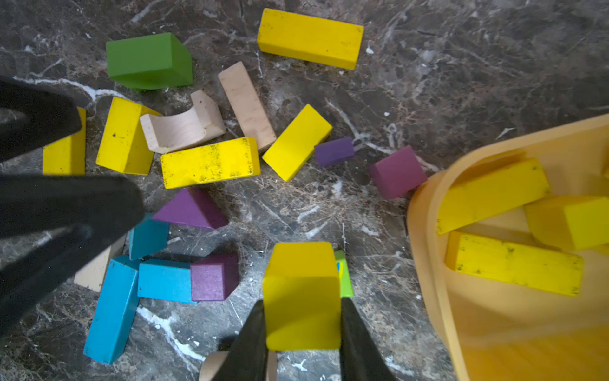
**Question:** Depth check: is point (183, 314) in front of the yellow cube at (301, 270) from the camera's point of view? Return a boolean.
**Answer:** False

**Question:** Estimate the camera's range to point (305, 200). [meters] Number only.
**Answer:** 0.200

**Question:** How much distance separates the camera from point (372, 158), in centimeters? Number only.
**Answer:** 19.5

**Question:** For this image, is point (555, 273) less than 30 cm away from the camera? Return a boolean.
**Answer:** True

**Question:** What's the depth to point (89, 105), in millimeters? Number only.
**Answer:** 219

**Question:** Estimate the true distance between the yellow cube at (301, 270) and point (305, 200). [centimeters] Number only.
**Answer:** 11.8

